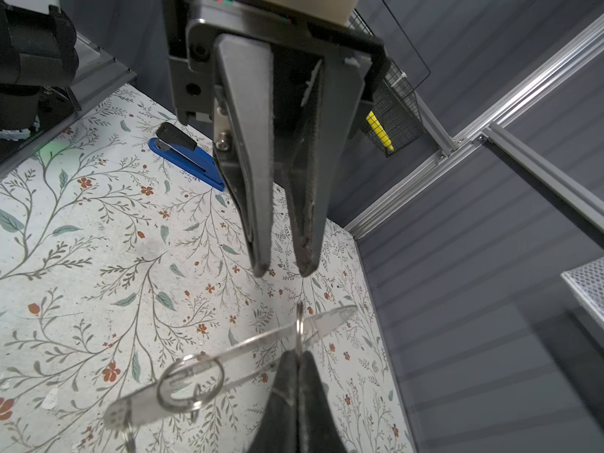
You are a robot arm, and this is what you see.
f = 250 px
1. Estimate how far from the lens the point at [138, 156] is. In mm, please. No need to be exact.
426
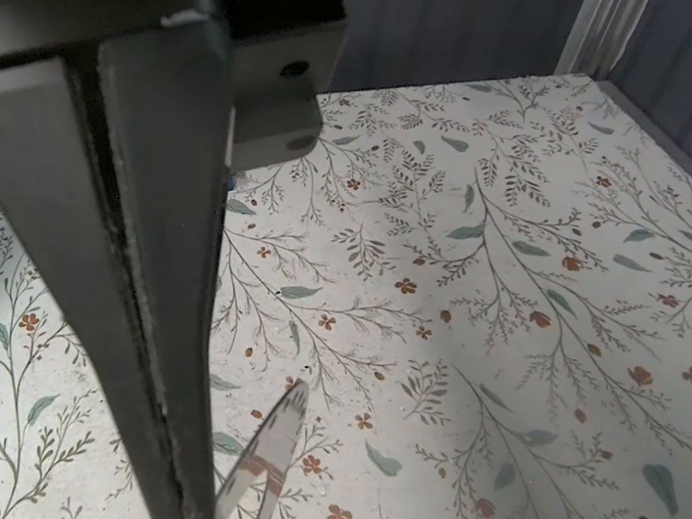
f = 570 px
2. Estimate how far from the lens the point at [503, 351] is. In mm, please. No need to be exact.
474
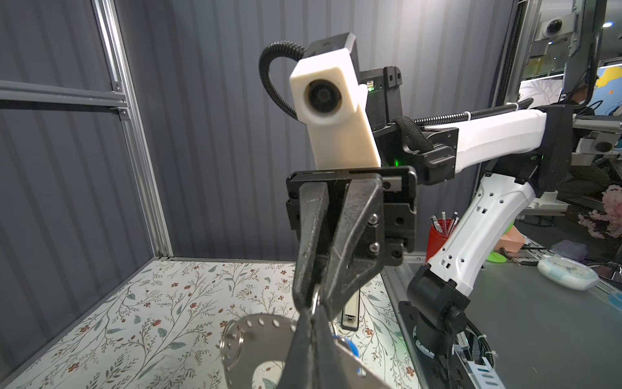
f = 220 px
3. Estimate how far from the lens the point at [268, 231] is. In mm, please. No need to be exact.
724
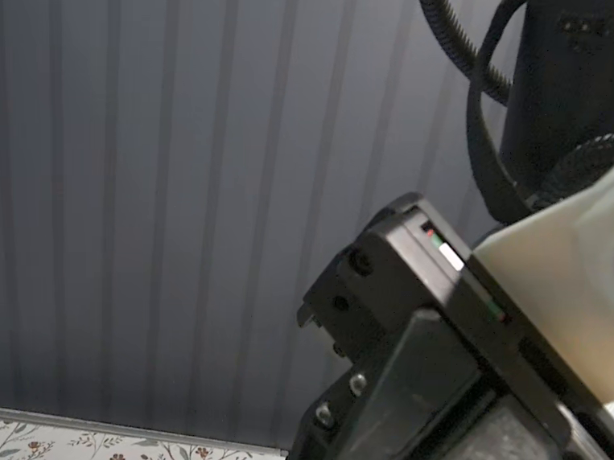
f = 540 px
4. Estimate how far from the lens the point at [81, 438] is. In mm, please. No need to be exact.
580
